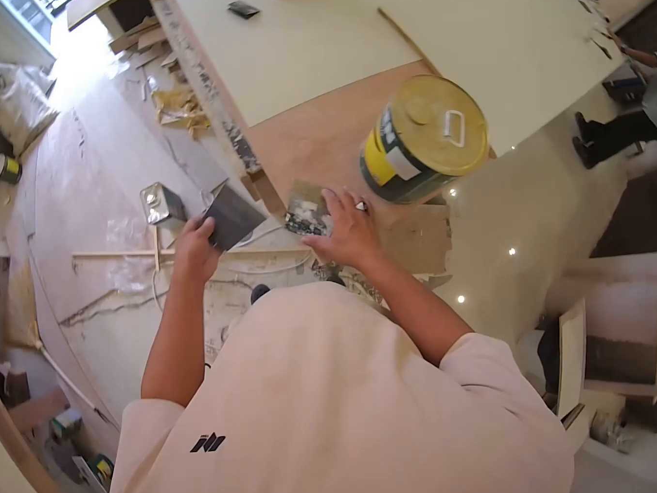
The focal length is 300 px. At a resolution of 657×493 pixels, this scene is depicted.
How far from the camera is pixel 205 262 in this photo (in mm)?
462

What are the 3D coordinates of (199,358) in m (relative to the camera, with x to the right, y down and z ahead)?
(-0.185, 0.165, 0.386)

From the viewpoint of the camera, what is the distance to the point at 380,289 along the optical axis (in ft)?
1.53

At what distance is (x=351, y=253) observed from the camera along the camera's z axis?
48.0 cm

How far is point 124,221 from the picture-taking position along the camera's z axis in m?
1.22

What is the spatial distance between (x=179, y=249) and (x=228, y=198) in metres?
0.13

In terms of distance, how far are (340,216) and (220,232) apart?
21.5 centimetres

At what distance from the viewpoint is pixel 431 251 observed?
1.44 meters

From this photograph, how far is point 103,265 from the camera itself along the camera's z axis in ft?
3.98

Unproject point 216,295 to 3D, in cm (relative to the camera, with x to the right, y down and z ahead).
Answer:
(-51.3, 23.2, 130.6)

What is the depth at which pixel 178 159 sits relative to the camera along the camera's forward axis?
130.6cm

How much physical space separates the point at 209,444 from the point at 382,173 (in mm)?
443

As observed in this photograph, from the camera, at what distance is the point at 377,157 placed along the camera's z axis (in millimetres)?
470

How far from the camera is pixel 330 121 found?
1.850 feet

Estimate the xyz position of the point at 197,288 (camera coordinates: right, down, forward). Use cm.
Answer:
(-20.2, 6.7, 43.0)
